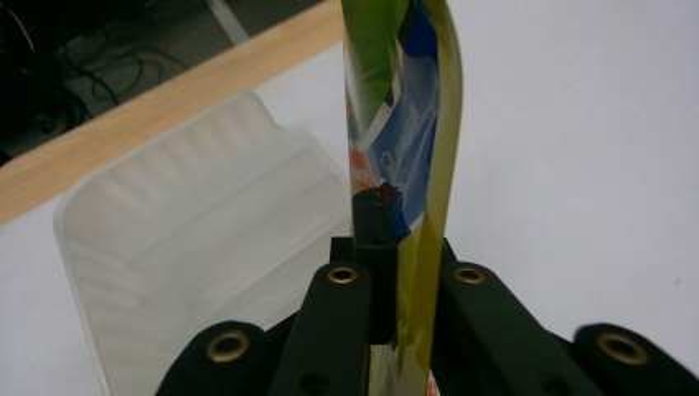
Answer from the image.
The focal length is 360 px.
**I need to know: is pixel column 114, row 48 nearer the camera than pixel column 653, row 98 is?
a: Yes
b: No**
b

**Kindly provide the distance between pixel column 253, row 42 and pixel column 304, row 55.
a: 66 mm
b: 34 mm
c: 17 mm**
a

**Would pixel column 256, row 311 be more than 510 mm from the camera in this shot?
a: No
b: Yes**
a

